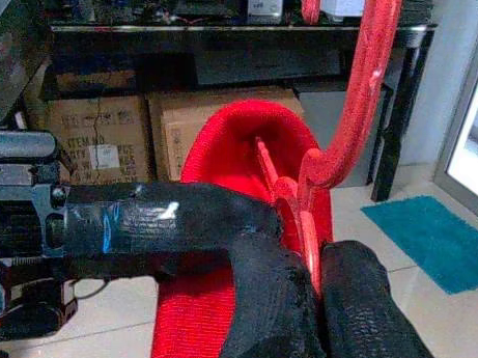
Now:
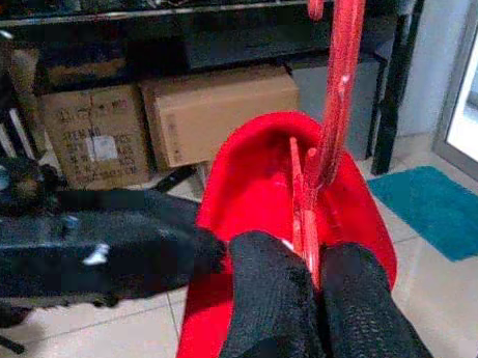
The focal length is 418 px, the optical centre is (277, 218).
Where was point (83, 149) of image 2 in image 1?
[85, 157]
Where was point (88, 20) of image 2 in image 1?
[103, 31]
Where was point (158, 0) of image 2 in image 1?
[173, 17]
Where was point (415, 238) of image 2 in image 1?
[412, 267]
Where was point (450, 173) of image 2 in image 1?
[450, 205]
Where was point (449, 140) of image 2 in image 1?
[450, 172]
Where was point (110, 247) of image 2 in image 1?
moved
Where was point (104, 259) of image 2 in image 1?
moved
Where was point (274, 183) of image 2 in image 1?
hidden
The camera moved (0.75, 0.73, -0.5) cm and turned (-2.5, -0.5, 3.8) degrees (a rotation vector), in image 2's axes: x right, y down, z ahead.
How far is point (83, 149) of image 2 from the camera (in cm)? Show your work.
Same point in image 1: (85, 157)
Lens distortion: small
With the camera's turn undone = (85, 157) rotated by (2.5, 0.5, -3.8) degrees = (84, 151)
Parallax in y = 151 - 149 = 2 px, too small to triangulate
Depth by eye: about 138.7 cm
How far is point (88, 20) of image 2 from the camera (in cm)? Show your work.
Same point in image 1: (103, 31)
Lens distortion: small
With the camera's turn undone = (103, 31) rotated by (2.5, 0.5, -3.8) degrees = (91, 22)
Parallax in x = 91 - 88 = 3 px, too small to triangulate
Depth by eye: about 97.8 cm
